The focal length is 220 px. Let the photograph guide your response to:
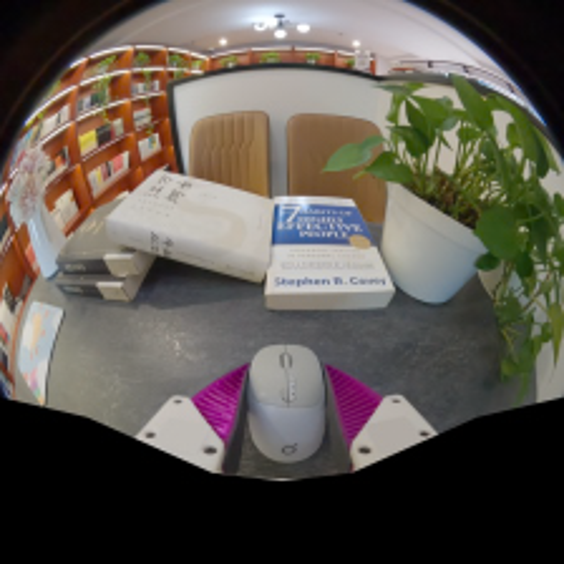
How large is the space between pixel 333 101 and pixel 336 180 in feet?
1.763

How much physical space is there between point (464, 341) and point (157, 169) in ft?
10.389

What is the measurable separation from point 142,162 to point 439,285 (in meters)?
2.669

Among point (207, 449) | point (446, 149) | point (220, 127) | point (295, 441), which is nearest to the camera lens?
point (207, 449)

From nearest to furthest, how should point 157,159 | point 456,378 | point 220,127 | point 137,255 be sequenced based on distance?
point 456,378
point 137,255
point 220,127
point 157,159

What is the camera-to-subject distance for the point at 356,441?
0.065 metres

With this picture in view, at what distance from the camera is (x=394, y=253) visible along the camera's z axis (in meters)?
0.239

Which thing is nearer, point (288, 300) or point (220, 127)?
point (288, 300)

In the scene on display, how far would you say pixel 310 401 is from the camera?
117 millimetres

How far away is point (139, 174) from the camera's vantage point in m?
1.760

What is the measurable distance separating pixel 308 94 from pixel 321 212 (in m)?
0.964

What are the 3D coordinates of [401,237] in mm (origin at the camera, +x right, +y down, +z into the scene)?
(131, -48, 215)

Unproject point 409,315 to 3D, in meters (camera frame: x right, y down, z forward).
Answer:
(0.153, 0.042, 0.232)

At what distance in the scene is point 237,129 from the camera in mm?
852

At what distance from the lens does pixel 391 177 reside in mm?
155

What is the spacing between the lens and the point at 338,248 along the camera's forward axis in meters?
0.266

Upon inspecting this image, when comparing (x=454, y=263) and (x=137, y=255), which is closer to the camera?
(x=454, y=263)

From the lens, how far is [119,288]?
230 millimetres

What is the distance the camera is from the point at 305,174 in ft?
2.422

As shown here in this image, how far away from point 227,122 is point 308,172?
1.708 feet

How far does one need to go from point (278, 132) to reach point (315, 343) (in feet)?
3.710

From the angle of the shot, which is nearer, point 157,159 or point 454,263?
point 454,263

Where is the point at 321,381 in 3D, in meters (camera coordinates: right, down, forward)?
(0.024, 0.064, 0.128)
